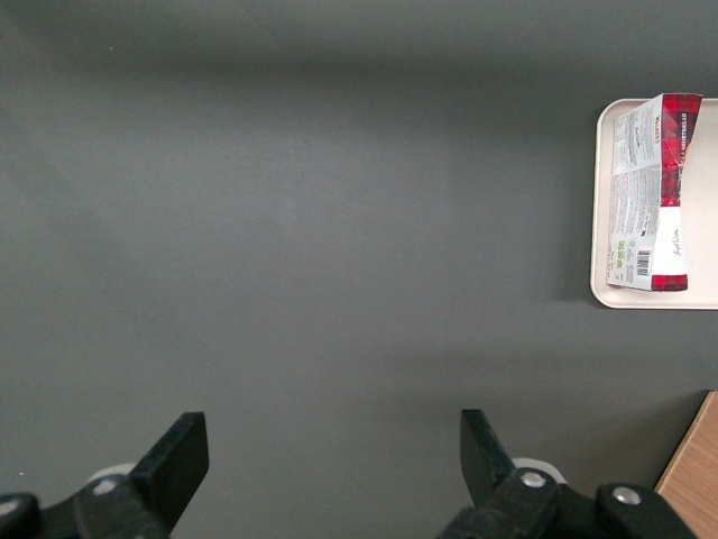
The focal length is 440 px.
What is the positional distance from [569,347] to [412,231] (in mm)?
260

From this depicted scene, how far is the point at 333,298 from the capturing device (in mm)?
582

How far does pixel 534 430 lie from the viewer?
0.586 m

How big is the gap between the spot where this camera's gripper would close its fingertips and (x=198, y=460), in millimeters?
48

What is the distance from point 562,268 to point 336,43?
1.366ft

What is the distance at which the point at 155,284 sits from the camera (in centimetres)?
58.9

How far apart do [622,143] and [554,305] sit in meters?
0.219

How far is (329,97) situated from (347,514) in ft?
1.860

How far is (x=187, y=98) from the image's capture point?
0.570m

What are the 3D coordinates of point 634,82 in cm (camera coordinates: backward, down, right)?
(-55.1, -24.6, 34.7)

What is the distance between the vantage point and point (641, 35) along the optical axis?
1.794 feet

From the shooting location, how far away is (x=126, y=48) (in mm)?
568

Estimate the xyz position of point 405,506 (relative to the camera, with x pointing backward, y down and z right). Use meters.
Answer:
(-0.600, 0.321, 0.060)

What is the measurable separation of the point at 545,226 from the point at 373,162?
24.1 cm

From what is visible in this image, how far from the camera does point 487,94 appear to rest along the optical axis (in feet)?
1.829

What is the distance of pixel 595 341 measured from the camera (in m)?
0.575

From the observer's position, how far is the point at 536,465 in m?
0.590

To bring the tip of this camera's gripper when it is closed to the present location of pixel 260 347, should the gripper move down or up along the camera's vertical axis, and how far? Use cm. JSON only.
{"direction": "down", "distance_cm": 4.5}

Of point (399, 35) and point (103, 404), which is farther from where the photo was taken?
point (103, 404)

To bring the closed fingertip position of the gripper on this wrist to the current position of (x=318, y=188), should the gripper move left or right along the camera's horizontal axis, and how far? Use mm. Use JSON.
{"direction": "left", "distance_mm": 46}

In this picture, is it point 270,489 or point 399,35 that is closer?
point 399,35

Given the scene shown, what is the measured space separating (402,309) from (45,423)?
526mm

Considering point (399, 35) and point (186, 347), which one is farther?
point (186, 347)

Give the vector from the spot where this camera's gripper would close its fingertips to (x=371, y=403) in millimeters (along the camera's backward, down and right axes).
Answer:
(-427, 122, 25)

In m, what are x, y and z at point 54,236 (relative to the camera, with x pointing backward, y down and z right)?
(-0.589, -0.053, -0.419)
